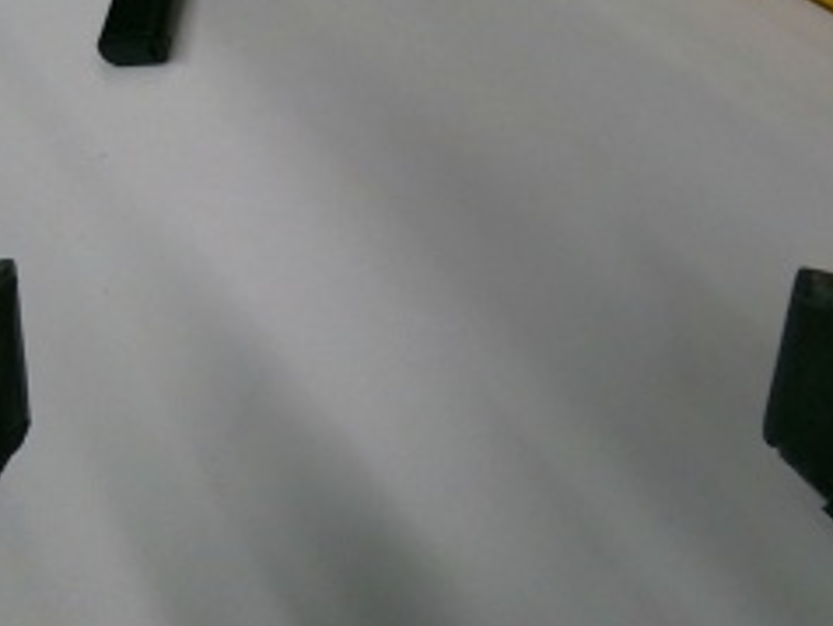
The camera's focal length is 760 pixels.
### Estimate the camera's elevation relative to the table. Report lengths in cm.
The camera is at 14.1cm.

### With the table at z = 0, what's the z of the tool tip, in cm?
The tips are 4.2cm up.

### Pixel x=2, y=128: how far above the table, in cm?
It's 0.0cm up.

